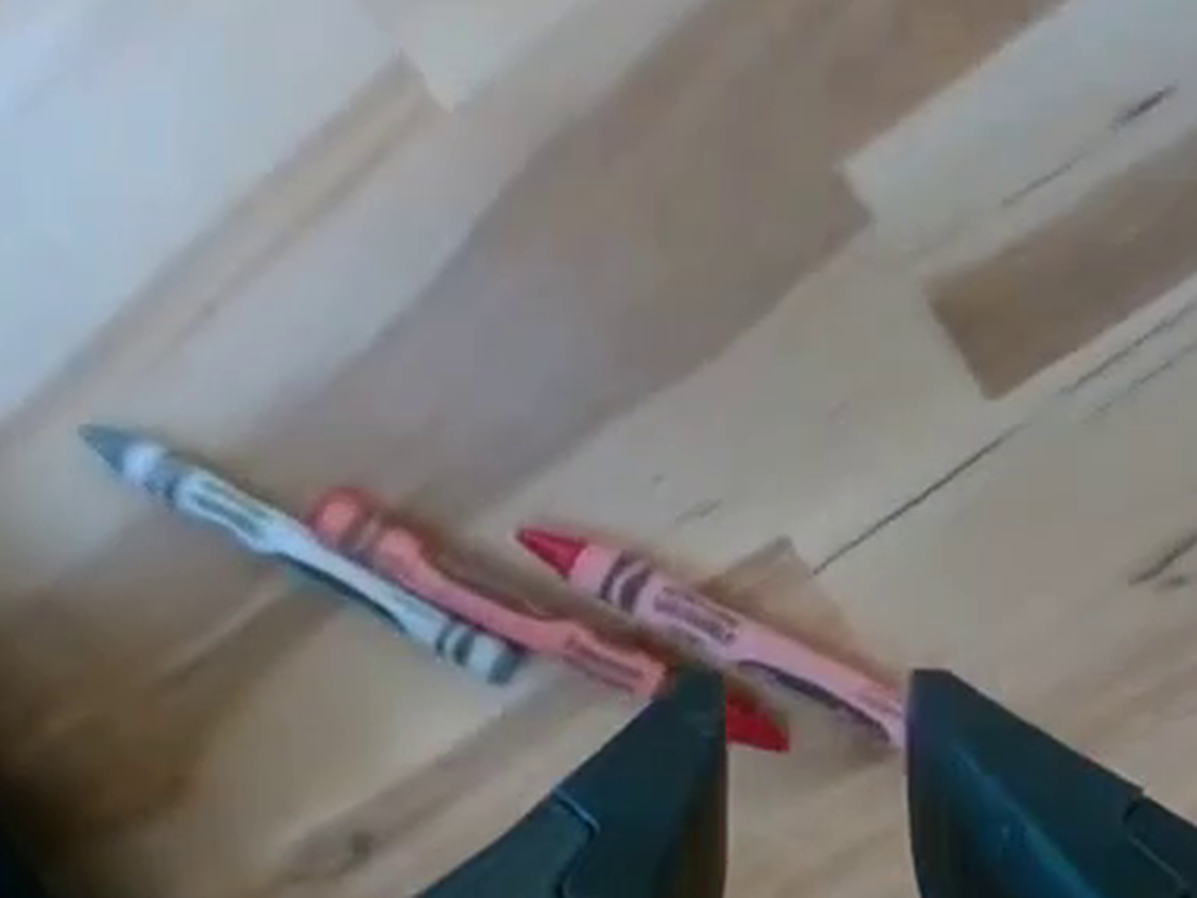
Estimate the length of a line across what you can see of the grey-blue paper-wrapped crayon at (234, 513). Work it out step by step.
Real size ≈ 9.3 cm
Edge pixels: (84, 430), (512, 668)
Size in pixels = √((512 − 84)² + (668 − 430)²) = 490 px
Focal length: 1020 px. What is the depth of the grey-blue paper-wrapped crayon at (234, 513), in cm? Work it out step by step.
Distance from the camera = focal length × real size ÷ size in pixels = 1020 × 9.3 ÷ 490 = 19.4 cm
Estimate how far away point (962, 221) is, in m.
0.156
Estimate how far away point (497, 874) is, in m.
0.063
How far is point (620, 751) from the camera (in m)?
0.082
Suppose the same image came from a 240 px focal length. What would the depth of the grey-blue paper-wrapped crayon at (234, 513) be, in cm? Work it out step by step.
Distance from the camera = focal length × real size ÷ size in pixels = 240 × 9.3 ÷ 490 = 4.6 cm
